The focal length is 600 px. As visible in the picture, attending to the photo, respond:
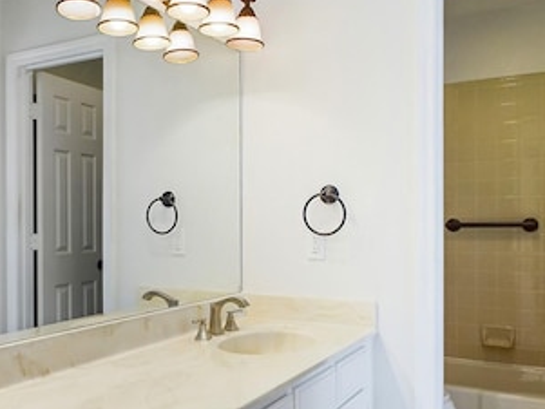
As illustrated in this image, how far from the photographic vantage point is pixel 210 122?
2.48 metres

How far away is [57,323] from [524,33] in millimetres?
3207

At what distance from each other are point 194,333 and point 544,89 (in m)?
2.61

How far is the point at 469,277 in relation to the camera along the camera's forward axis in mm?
3908

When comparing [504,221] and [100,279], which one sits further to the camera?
[504,221]

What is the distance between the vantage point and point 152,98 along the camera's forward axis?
2129 millimetres

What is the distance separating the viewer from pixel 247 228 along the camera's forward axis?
2.60 meters

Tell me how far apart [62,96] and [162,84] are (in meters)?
0.52

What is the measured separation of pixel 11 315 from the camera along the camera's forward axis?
1500 millimetres

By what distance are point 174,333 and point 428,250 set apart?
96cm

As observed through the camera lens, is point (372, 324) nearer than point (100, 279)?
No

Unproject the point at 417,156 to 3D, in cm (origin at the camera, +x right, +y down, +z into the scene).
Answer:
(51, -17, 229)

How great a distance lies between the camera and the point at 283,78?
254cm

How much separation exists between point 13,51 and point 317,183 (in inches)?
52.5

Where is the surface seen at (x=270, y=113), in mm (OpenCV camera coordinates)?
(-19, -386, 2568)

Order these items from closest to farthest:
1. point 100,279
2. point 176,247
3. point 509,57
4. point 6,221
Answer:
point 6,221 → point 100,279 → point 176,247 → point 509,57

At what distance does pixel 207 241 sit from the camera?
240 cm

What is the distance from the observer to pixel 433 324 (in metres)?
2.29

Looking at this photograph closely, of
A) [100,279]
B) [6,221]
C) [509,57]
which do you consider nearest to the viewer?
[6,221]

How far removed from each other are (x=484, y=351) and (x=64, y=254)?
9.47 feet

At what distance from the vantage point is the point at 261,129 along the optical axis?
258cm

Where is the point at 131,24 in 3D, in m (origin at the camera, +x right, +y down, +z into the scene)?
(-0.48, -0.61, 1.97)
